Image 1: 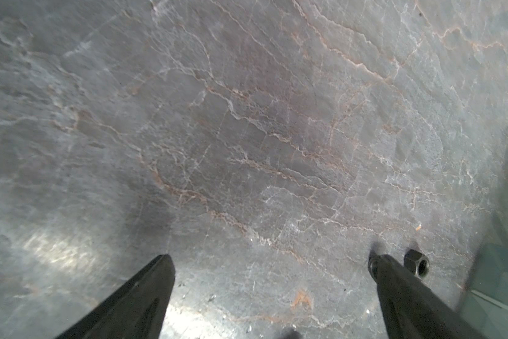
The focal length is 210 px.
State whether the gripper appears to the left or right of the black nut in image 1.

left

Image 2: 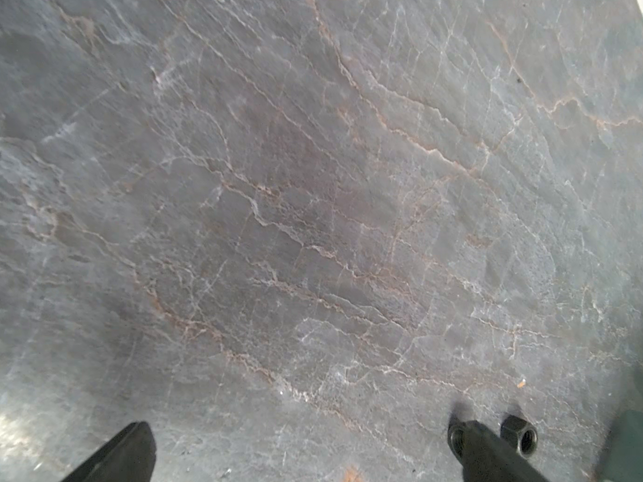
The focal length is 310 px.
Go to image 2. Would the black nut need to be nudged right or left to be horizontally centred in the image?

left

